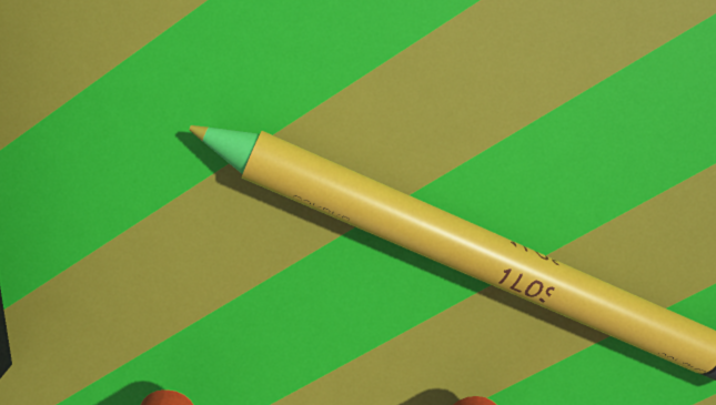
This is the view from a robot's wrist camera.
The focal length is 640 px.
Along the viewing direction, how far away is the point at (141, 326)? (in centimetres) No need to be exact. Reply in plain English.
15 centimetres from the camera.
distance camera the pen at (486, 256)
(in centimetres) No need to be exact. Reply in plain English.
Approximately 13 centimetres.
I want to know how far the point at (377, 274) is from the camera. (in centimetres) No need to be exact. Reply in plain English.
It's 14 centimetres away.
